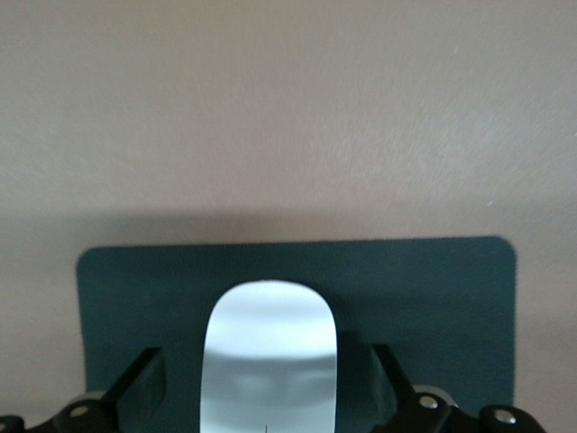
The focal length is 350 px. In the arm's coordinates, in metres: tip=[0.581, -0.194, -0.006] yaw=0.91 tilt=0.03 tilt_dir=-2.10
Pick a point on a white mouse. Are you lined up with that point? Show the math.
White mouse: pixel (270, 347)
Where the gripper would land: (269, 352)
Offset right in the image ≈ 0.002 m
Offset up in the image ≈ 0.008 m
Image right, in the arm's axes = (cos(yaw), sin(yaw)) = (cos(0.91), sin(0.91)) = (0.614, 0.790)
Image up, in the arm's axes = (-sin(yaw), cos(yaw)) = (-0.790, 0.614)
Move = offset right * image right + offset up * image up = 0.002 * (0.614, 0.790) + 0.008 * (-0.790, 0.614) = (-0.005, 0.006) m
Goal = tip + move = (0.581, -0.194) + (-0.005, 0.006) = (0.576, -0.188) m
Length of the move = sqrt((-0.005)^2 + 0.006^2) = 0.008 m
Lined up (within 0.02 m)? 0.008 < 0.02, so yes
